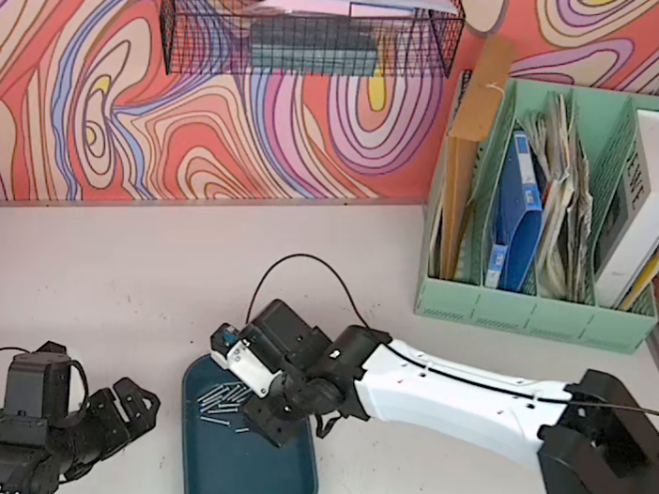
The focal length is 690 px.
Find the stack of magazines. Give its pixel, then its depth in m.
(565, 272), 1.018 m
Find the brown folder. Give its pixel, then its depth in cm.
(482, 101), 87.9 cm
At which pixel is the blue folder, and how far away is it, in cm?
(508, 263), 99.8 cm
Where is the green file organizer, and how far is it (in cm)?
(526, 210), 91.9 cm
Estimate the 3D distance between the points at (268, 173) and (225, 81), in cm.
20.0
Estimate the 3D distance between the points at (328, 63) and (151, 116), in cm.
38.4
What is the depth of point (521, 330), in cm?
104.2
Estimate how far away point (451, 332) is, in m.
1.06
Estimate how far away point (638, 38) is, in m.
1.03
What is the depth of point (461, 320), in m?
1.06
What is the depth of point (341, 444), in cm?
94.1
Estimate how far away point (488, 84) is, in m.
0.90
